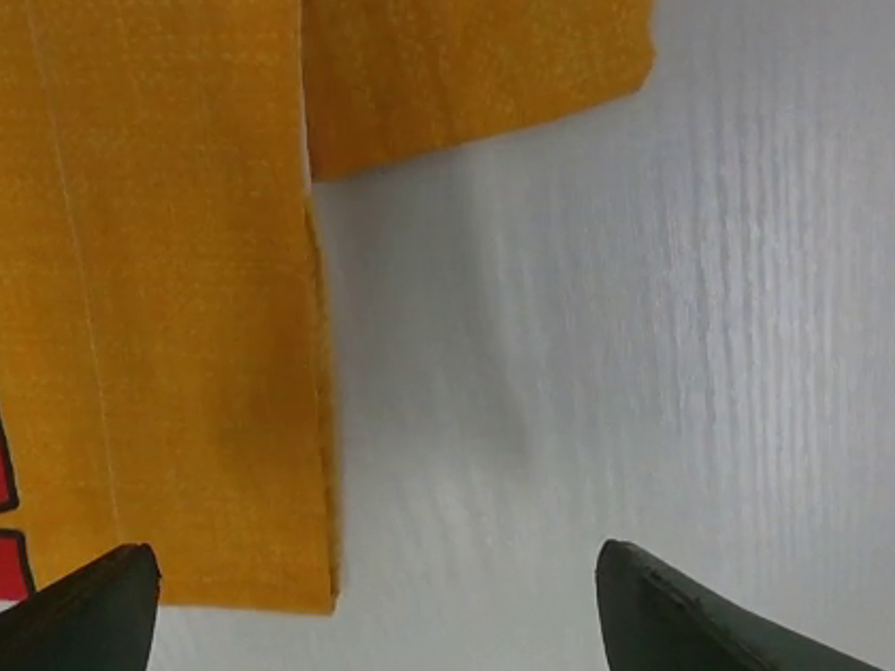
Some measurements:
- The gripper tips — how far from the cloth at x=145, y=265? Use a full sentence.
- Measured from the fingertips, the cloth at x=145, y=265 is 7.1 cm away.
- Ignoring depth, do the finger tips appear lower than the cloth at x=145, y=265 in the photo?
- Yes.
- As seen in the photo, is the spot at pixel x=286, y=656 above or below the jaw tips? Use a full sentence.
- The spot at pixel x=286, y=656 appears below the jaw tips in the photo.
